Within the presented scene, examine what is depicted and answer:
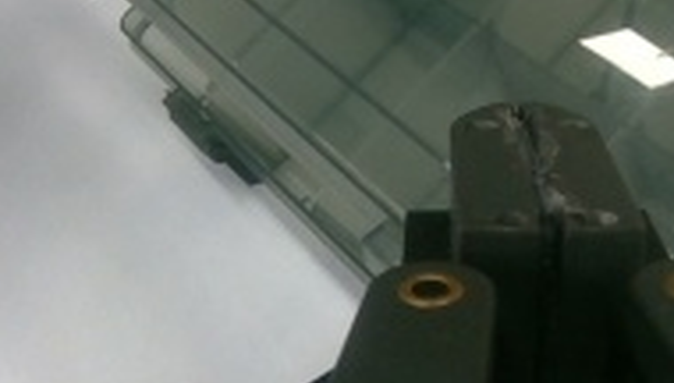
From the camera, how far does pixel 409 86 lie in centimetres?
24.4

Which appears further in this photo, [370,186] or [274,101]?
[274,101]

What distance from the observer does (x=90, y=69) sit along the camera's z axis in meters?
0.308

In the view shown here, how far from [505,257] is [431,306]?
0.041 feet

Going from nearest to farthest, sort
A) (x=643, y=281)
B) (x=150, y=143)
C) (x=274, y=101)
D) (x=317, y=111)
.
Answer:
(x=643, y=281) < (x=274, y=101) < (x=317, y=111) < (x=150, y=143)

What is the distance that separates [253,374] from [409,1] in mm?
123

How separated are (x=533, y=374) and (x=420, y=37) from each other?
0.588 feet

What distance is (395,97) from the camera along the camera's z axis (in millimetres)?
244

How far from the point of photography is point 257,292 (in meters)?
0.239

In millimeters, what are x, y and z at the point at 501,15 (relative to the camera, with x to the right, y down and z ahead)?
(43, -45, 194)

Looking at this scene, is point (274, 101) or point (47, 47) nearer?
point (274, 101)

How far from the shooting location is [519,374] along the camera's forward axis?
0.270 ft

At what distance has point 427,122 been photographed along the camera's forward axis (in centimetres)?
19.9

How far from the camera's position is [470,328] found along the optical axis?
6.9 cm

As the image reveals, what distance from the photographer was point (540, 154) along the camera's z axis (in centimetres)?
9.8

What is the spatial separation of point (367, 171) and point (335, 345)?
56 mm

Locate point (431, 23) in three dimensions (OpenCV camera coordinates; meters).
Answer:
(0.031, -0.054, 0.248)

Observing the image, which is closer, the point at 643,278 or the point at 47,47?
the point at 643,278

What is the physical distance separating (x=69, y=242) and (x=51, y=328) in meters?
0.029

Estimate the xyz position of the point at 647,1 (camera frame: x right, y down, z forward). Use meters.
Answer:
(0.091, -0.056, 0.216)

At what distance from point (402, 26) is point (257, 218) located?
77 millimetres

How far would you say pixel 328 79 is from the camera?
243 mm

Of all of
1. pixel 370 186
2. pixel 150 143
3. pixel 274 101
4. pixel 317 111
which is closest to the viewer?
pixel 370 186
